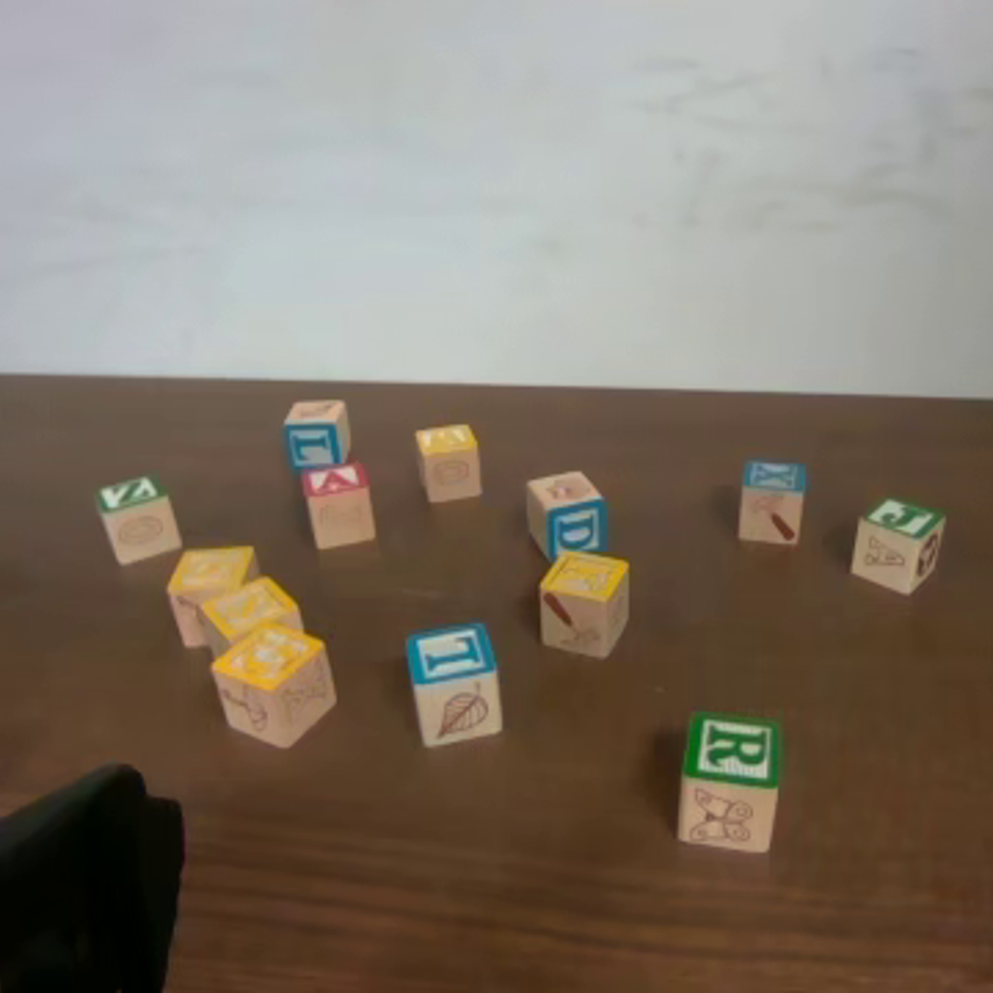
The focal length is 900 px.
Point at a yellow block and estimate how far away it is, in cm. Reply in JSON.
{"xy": [586, 575], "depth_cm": 38.1}
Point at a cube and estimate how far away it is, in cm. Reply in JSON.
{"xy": [450, 660], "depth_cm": 33.2}
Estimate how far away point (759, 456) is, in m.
0.550
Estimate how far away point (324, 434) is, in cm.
52.3
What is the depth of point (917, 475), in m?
0.529
